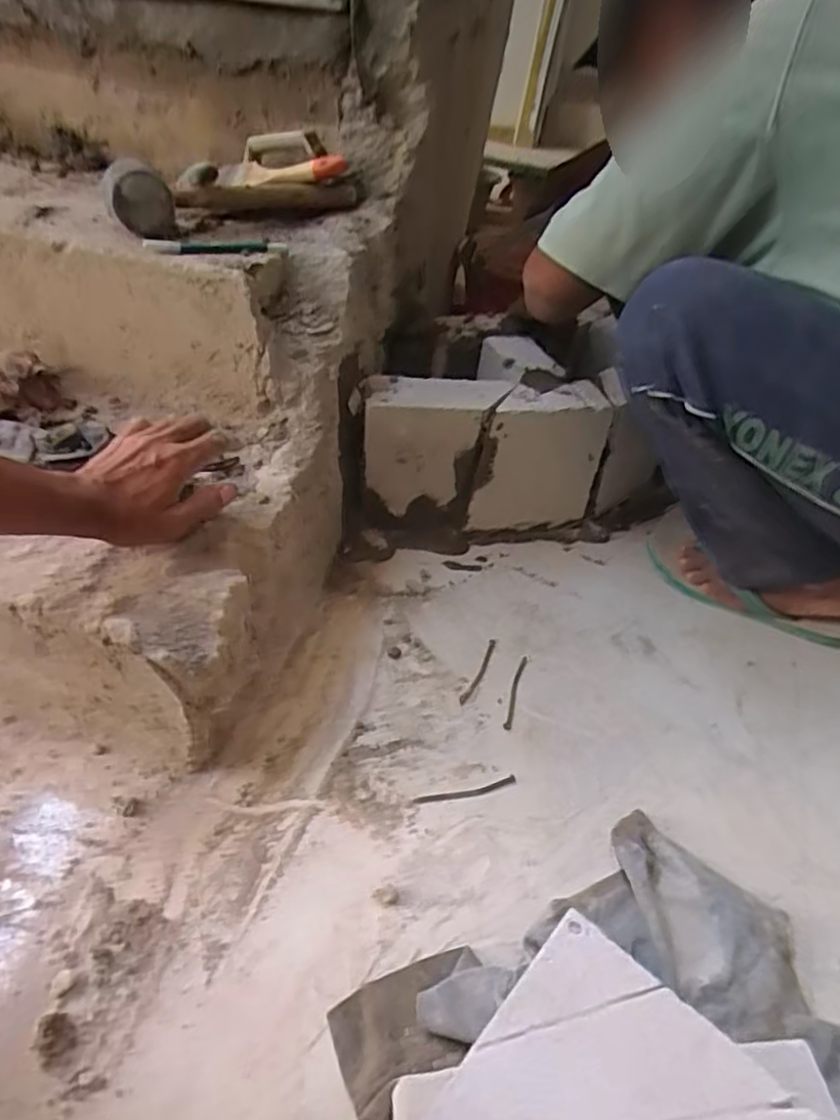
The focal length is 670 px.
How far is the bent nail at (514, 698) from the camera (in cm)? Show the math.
Edge pixels: (523, 657), (505, 731)
Physical span: about 8.4 cm
Span in the image = sqrt((523 - 505)^2 + (731 - 657)^2) = 76 px
Depth = focal length * physical span / span in the image = 670 * 8.4 / 76 = 74.1 cm
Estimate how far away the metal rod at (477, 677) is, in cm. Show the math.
Edge pixels: (496, 640), (461, 706)
Physical span: about 8.3 cm
Span in the image = sqrt((496 - 461)^2 + (706 - 640)^2) = 75 px
Depth = focal length * physical span / span in the image = 670 * 8.3 / 75 = 74.1 cm
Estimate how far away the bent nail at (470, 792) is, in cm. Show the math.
Edge pixels: (411, 804), (516, 779)
Physical span: about 10.3 cm
Span in the image = sqrt((516 - 411)^2 + (804 - 779)^2) = 108 px
Depth = focal length * physical span / span in the image = 670 * 10.3 / 108 = 63.9 cm
